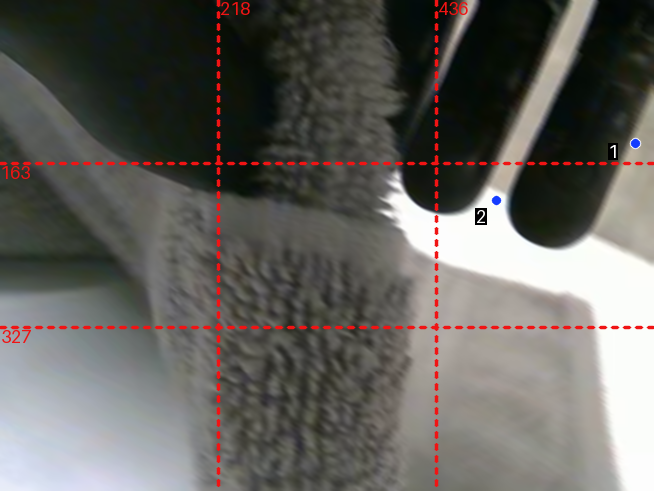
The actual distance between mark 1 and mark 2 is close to 13.2 centimeters.
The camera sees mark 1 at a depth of 59.3 centimeters.
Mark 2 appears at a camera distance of 62.3 centimeters.
